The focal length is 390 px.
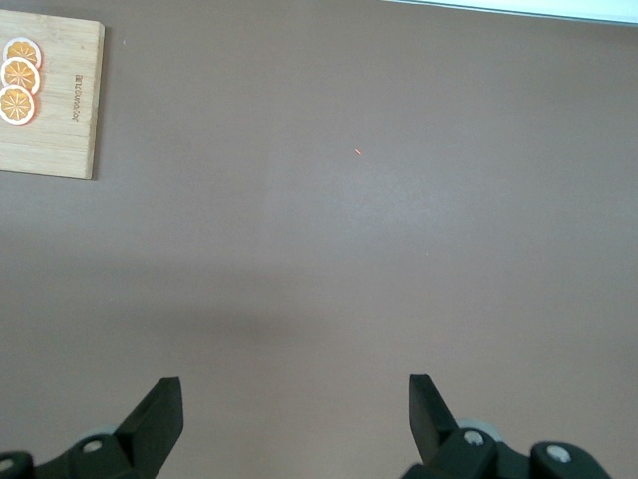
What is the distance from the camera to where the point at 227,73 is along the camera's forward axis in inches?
23.58

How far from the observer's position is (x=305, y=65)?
598mm

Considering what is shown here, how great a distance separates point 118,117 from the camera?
60.1cm

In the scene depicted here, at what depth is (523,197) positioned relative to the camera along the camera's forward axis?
0.61m

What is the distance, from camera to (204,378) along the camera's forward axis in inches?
24.30

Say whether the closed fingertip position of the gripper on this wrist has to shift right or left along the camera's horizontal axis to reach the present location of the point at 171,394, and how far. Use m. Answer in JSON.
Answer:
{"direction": "left", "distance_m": 0.044}

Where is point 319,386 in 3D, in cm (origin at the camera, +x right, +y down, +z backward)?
(-0.3, 23.3, -61.8)

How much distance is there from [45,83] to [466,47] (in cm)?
64.9

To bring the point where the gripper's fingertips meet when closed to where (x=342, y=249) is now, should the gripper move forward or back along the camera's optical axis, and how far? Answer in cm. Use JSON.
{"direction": "forward", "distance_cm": 44.6}

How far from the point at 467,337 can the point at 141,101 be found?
637 mm

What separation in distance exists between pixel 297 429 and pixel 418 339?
9.55 inches

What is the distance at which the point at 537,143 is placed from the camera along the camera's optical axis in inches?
23.72

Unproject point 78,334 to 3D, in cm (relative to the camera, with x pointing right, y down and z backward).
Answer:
(-39.1, 15.0, -61.4)

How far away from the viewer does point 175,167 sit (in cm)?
60.5

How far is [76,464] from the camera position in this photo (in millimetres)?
96

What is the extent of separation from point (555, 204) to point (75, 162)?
753 mm

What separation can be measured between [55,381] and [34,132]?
0.40 metres

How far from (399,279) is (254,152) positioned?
30.3 cm

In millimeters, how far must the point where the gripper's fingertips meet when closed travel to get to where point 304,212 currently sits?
456

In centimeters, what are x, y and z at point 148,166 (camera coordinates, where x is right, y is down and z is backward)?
(-27.3, -11.8, -60.4)

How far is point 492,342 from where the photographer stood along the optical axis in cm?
61.5

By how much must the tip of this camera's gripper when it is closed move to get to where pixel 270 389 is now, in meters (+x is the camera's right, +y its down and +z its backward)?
(-0.071, 0.179, -0.454)
